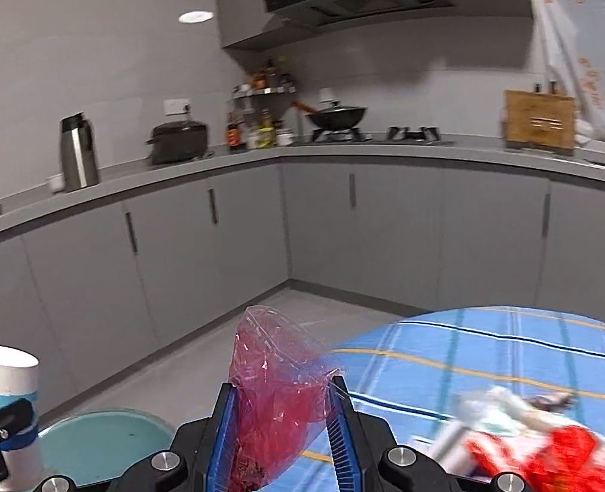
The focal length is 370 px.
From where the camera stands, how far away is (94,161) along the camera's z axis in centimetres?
111.6

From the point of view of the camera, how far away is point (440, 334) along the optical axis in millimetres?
427

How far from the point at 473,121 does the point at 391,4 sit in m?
0.75

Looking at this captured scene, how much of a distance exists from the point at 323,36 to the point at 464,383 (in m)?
2.25

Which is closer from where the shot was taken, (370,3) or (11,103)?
(11,103)

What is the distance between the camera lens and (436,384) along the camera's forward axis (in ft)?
1.12

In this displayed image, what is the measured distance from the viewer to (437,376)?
13.96 inches

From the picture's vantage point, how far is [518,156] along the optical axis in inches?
44.84

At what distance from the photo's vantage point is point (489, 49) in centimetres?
152.4

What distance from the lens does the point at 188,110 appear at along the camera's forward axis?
1.99 m

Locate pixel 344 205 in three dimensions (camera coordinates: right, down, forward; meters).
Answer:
(0.192, -0.186, 1.680)

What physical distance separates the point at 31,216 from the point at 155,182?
1.591 ft

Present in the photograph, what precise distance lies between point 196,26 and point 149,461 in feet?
7.91

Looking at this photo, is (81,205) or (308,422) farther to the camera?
(81,205)

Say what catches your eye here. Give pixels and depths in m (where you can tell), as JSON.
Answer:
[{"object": "blue checked cloth", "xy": [552, 361], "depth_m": 0.353}, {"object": "red see-through plastic bag", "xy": [277, 415]}]

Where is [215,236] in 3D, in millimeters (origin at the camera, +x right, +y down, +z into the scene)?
(-374, -47, 1572)

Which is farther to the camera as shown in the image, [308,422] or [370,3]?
[370,3]

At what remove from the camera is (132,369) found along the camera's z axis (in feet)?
4.34
